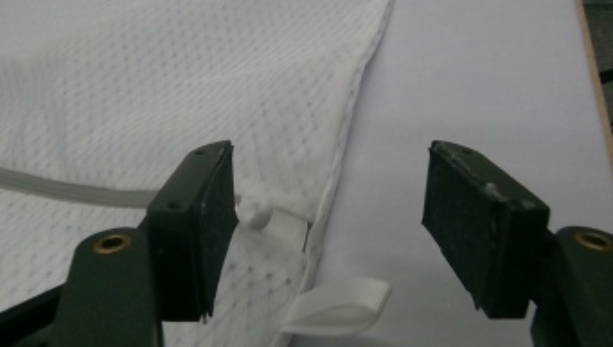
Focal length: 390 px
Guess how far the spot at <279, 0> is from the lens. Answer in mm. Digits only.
229
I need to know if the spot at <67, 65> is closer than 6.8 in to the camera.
No.
